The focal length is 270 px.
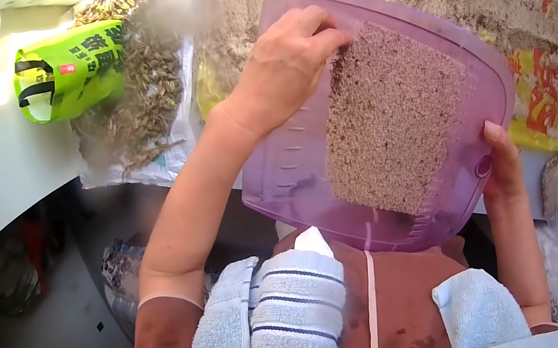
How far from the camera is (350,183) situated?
0.306 meters

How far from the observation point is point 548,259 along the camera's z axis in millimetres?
377

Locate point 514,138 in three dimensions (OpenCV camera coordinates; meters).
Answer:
(0.509, -0.092, 0.406)

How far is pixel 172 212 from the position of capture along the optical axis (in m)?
0.238

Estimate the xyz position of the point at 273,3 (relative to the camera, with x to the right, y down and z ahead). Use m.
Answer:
(-0.012, -0.178, 0.235)

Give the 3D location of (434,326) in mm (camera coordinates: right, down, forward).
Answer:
(107, 107, 139)

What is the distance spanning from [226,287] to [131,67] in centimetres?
55.3

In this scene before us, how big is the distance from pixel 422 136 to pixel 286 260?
0.616 ft

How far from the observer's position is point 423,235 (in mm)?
243

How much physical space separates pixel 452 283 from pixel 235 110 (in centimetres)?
22.0

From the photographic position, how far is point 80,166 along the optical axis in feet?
2.197

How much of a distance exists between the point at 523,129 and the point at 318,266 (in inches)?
22.61

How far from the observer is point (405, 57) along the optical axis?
8.99 inches

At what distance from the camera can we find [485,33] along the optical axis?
1.168 ft

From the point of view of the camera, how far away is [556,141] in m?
0.370

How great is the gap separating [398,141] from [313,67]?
0.131m

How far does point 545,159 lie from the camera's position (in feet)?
1.286
